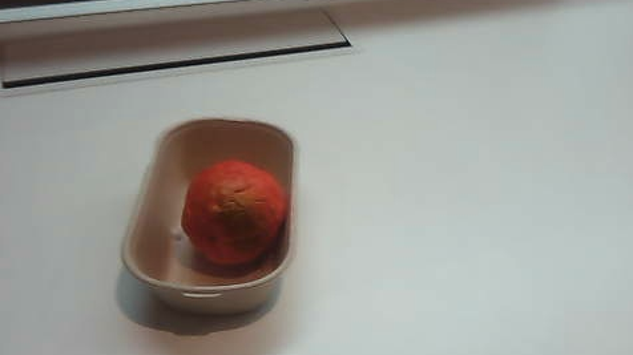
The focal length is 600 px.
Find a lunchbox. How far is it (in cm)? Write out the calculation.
Location: (160, 255)
Edges: (135, 212), (293, 219)
Span in the image = √((293 − 135)² + (219 − 212)²) = 158 px
True span ≈ 11.0 cm
Depth = focal length × true span / span in the image = 600 × 11.0 / 158 = 41.8 cm
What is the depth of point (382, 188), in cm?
53.1
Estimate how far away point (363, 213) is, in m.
0.51
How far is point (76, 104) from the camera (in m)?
0.58
